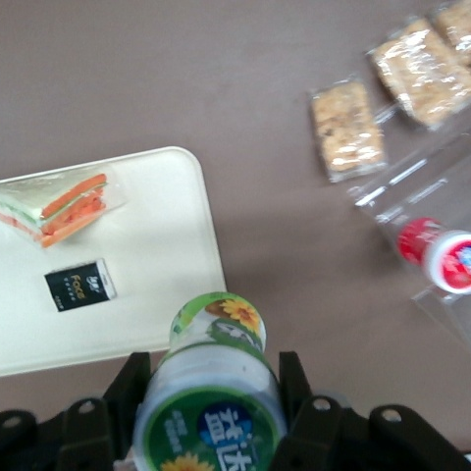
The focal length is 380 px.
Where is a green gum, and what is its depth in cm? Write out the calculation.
Pixel: (212, 393)
Opposite edges: (150, 381), (277, 381)
Size in the image = 277 − 150 = 127 px
True size ≈ 4.4 cm
Depth = focal length × true size ÷ size in the image = 380 × 4.4 ÷ 127 = 13.2 cm
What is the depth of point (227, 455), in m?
0.125
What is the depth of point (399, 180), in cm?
47.5
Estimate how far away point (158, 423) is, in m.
0.122
